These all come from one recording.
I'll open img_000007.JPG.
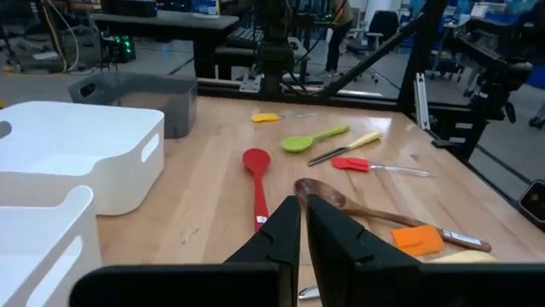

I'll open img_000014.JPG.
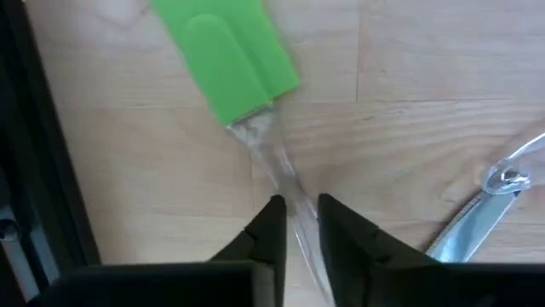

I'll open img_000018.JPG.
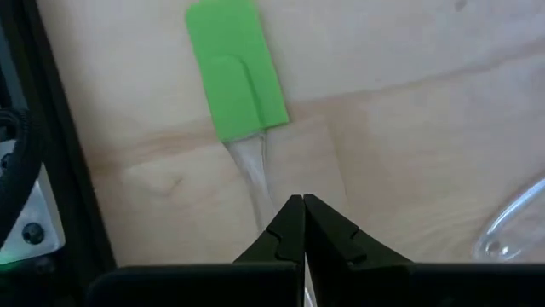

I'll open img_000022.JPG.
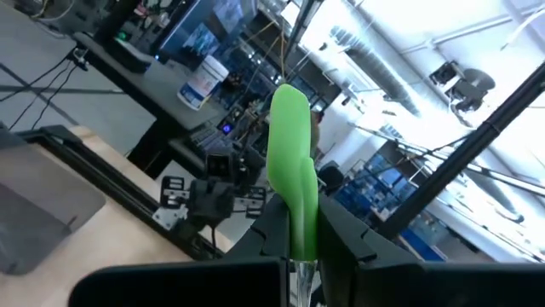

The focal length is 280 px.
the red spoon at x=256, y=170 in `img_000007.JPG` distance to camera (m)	0.402
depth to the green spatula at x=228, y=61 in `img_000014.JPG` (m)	0.097
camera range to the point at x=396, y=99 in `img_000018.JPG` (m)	0.118
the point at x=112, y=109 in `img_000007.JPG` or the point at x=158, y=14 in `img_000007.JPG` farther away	point at x=158, y=14 in `img_000007.JPG`
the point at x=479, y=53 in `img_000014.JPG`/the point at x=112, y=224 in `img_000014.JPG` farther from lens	point at x=112, y=224 in `img_000014.JPG`
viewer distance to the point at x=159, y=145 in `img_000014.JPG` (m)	0.116
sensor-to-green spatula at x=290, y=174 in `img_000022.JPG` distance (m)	0.094
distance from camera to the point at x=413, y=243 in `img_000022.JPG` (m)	4.252
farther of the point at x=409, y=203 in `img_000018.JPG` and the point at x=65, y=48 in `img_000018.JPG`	point at x=65, y=48 in `img_000018.JPG`
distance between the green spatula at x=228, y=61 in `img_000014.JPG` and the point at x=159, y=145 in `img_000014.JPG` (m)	0.047
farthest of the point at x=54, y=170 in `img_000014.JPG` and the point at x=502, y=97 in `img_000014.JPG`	point at x=54, y=170 in `img_000014.JPG`
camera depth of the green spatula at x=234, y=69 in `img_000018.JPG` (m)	0.127
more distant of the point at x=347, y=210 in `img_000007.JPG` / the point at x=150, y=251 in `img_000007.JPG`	point at x=347, y=210 in `img_000007.JPG`
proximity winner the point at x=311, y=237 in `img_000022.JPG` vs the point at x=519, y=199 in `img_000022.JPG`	point at x=311, y=237 in `img_000022.JPG`
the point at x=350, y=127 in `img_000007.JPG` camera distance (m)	0.608
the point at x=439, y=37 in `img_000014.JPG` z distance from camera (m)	0.086
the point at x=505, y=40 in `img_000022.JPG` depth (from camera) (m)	2.650
